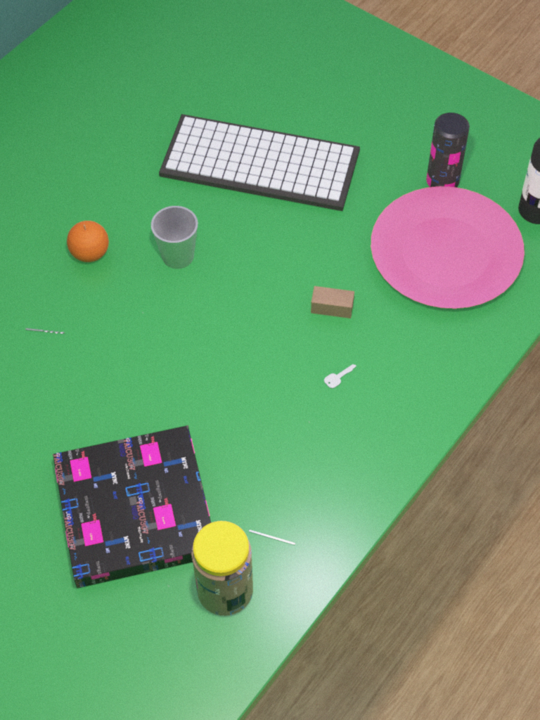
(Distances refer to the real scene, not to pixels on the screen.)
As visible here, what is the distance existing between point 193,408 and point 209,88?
624 millimetres

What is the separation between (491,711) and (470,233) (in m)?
1.021

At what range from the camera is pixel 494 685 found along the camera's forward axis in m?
2.482

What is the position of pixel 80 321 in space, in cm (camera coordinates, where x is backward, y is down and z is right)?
(-187.3, -5.7, -28.2)

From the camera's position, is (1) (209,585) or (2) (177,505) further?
(2) (177,505)

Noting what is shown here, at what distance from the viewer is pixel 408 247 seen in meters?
1.938

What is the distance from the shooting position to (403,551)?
2.635 metres

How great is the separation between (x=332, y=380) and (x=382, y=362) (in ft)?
0.262

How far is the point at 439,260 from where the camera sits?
75.74 inches

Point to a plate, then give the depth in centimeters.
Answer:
(447,247), 193.7 centimeters

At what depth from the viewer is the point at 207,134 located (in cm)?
204.7

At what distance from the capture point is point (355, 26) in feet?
7.225

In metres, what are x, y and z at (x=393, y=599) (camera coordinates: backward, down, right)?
(-2.578, 0.490, 0.253)

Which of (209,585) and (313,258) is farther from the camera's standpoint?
(313,258)

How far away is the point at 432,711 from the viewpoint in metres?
2.454

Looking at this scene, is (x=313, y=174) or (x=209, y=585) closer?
(x=209, y=585)

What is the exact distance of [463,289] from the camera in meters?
1.891

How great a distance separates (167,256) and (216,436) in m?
0.302
